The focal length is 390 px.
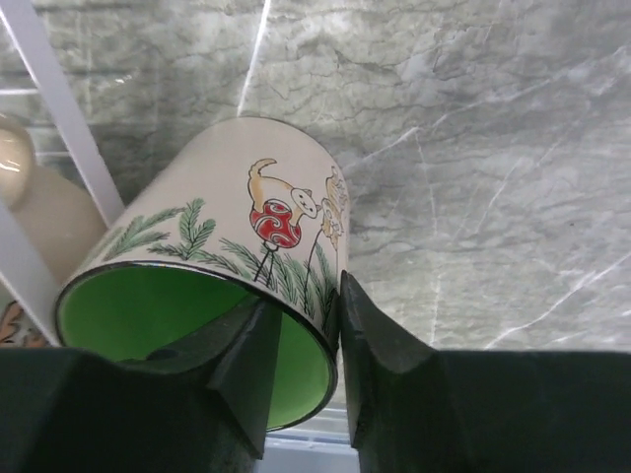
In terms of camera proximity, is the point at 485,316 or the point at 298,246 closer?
the point at 298,246

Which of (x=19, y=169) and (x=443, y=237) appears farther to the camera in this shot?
(x=443, y=237)

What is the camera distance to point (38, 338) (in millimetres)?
148

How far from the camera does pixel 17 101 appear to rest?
20.2 cm

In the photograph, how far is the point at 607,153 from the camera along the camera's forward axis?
18.9 cm

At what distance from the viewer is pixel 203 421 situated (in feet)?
0.20

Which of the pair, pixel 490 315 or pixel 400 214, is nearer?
pixel 400 214

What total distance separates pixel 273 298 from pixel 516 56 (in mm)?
147

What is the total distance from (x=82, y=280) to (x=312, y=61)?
130 millimetres

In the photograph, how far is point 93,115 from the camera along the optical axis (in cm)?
20.3

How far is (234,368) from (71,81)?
19.1 cm

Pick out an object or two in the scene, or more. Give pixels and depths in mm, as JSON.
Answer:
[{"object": "rack", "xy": [61, 113], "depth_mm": 148}]

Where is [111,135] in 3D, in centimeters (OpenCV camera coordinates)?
(-11.5, -5.4, 20.9)

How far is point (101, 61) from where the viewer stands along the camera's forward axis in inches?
7.29

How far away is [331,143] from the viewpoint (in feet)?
0.66

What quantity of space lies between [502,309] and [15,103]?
12.41 inches

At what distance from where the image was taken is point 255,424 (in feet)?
0.32

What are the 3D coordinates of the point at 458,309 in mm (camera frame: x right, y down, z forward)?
(93, 52, 266)
